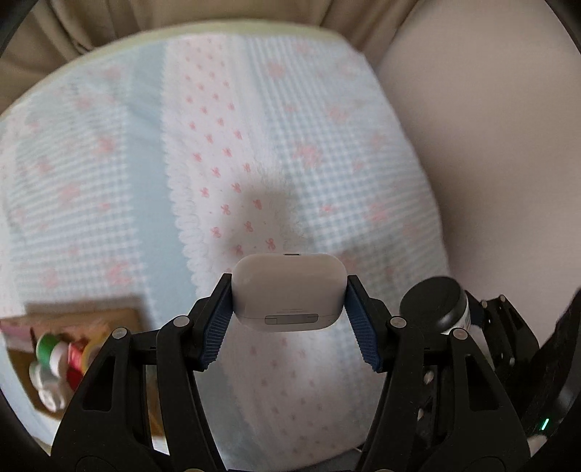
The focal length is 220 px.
Q1. Is point column 212, row 285 nearer the camera than point column 381, row 77 is?
A1. Yes.

Q2. dist point column 381, row 77 to point column 218, row 403? In centimetres, please. A rough figure will do. Spell it out.
A2. One hundred three centimetres.

Q3. Between point column 218, row 403 and point column 323, row 289, which is further from where the shot was taken?
A3. Point column 218, row 403.

Q4. At what distance from the camera does point column 269, row 383 appear? In centimetres, please. A rough figure will do. Spell it out.
A4. Thirty centimetres.

